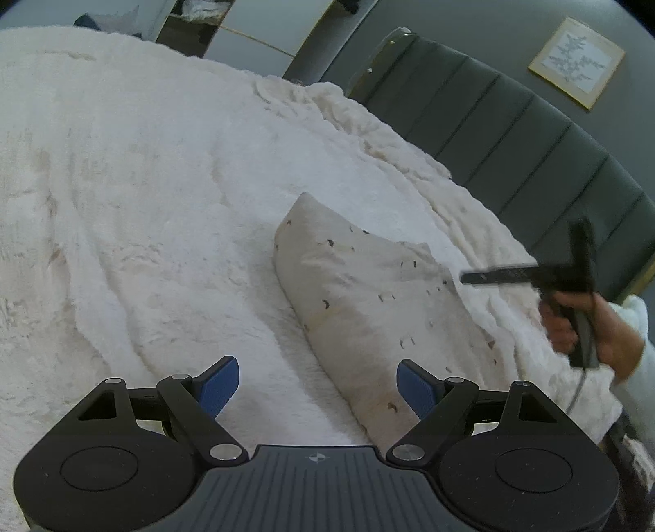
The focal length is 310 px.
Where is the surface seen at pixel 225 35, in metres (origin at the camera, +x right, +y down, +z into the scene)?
(-0.598, -1.530, 1.332)

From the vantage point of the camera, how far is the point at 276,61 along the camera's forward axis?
1.59m

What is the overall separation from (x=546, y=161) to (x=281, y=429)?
4.067 feet

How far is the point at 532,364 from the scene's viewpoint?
47.2 centimetres

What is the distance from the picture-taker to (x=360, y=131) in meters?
1.03

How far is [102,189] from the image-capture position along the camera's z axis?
0.21 metres

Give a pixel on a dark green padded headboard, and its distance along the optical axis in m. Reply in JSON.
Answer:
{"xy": [511, 143], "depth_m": 0.947}

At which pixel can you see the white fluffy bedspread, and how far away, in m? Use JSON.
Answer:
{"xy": [143, 184], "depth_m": 0.248}

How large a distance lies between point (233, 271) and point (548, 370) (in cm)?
64.8

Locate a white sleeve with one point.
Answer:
(642, 392)

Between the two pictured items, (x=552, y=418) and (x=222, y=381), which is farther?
(x=222, y=381)

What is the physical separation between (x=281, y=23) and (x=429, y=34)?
930mm

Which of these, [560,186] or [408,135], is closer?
[560,186]

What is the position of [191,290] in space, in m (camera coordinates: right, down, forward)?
(-0.092, 0.003, 0.202)

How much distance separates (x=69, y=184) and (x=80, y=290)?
12.4 centimetres

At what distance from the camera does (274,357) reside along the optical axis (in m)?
0.20

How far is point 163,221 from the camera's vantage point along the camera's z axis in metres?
0.23

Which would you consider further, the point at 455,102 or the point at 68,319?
the point at 455,102

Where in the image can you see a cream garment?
(368, 303)

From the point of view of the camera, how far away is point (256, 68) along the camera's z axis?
1.57 metres

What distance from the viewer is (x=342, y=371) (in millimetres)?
201
